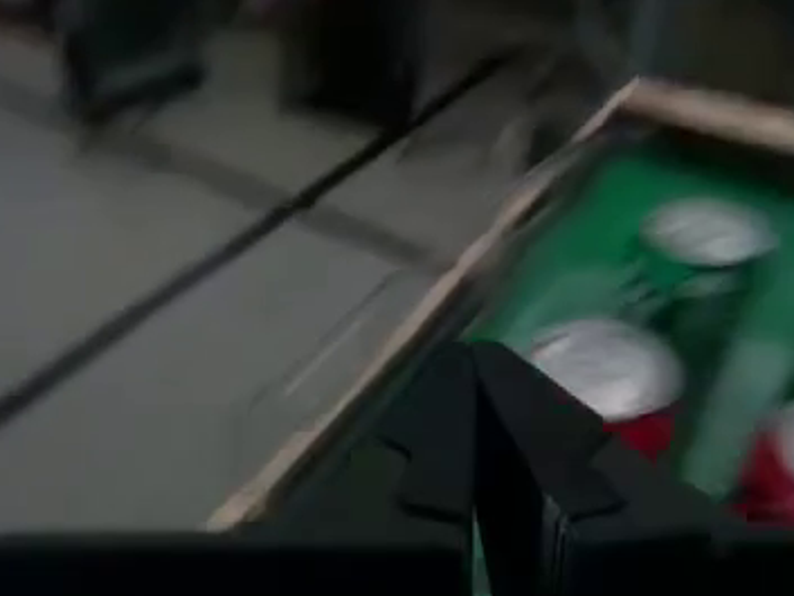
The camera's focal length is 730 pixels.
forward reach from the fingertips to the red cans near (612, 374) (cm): 15.3
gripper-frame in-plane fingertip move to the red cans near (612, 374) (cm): 7.5 to the right / 8.6 down
